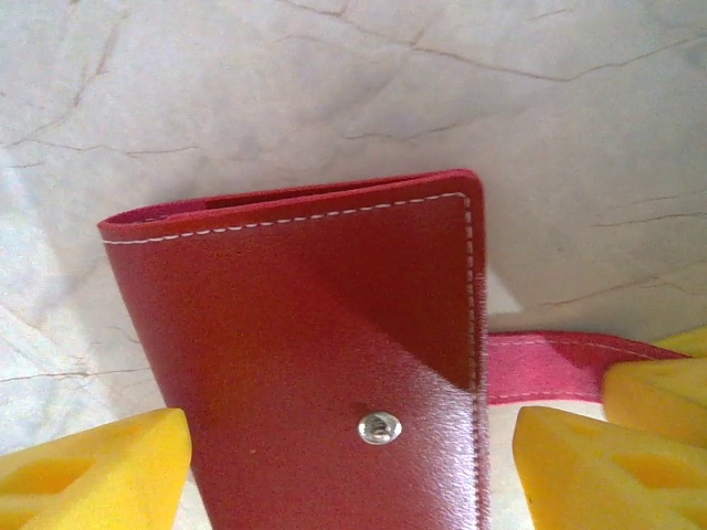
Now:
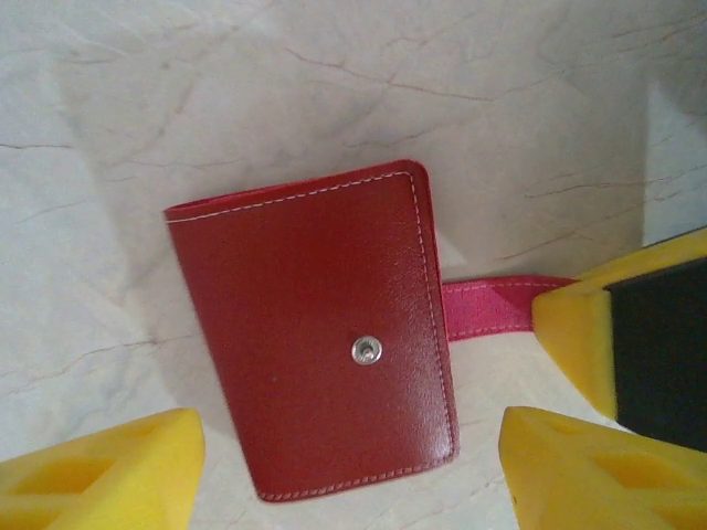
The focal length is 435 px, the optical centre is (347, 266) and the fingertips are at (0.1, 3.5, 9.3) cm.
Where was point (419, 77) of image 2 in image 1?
[458, 39]
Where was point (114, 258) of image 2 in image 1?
[24, 268]
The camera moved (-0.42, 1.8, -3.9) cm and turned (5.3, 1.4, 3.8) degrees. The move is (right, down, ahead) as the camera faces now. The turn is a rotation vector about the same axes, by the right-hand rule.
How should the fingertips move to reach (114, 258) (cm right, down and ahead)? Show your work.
Same point in image 1: (24, 268)
Lens distortion: small
Corrected for the turn = (24, 268) rotated by (-5.3, -1.4, -3.8) degrees = (7, 331)
Disparity in x = 7 - 114 = -107 px
Pixels from centre = 7 - 347 = -340 px
Depth = (focal length × move right - pixels from centre × move ahead) / disparity = (435 × (-0.42) - (-340) × (-3.9)) / (-107) = (-182.7 - 1326) / (-107) = -1508.7 / (-107) = 14.1 cm
Right of the camera = (x - centre x) × depth / focal length = (114 - 347) × 14.1 / 435 = -7.6 cm
Down from the camera = (y - centre y) × depth / focal length = (258 - 266) × 14.1 / 435 = -0.3 cm
From the fingertips = (right, down, depth) - fingertips = (-7.6, -0.3, 14.1) - (0.1, 3.5, 9.3) = (-7.7, -3.8, 4.8) cm
Would the fingertips close on that exact spot? no
